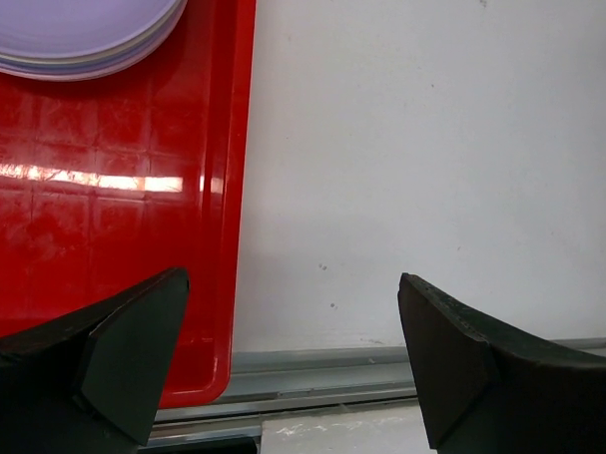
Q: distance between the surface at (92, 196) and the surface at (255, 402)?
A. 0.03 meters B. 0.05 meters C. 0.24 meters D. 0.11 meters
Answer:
C
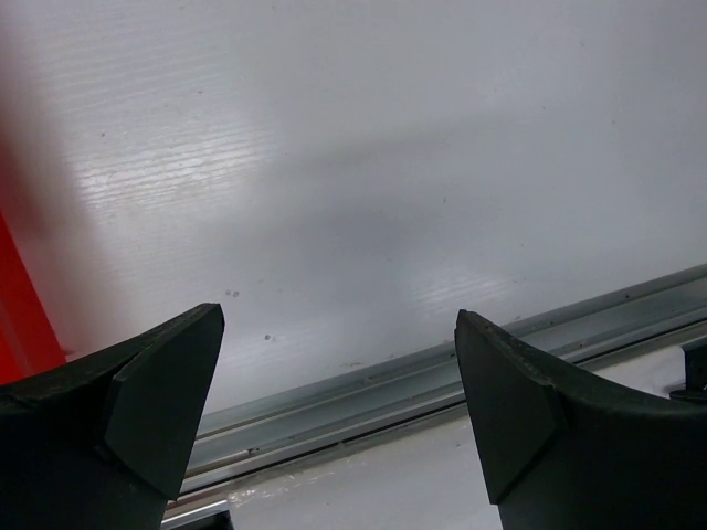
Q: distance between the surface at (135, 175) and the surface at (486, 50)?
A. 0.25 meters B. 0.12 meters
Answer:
A
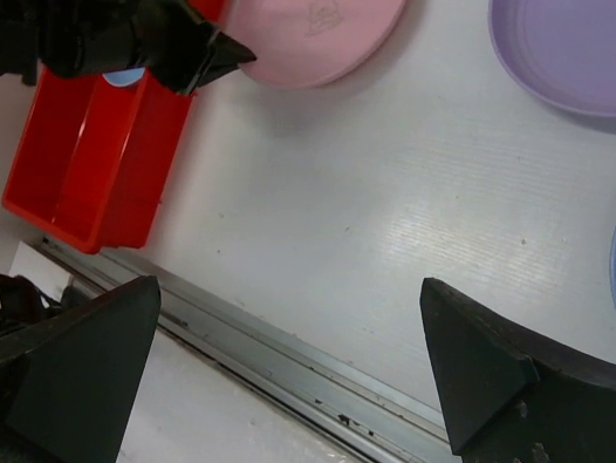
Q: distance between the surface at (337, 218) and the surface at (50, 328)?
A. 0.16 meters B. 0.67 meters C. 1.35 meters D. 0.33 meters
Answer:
D
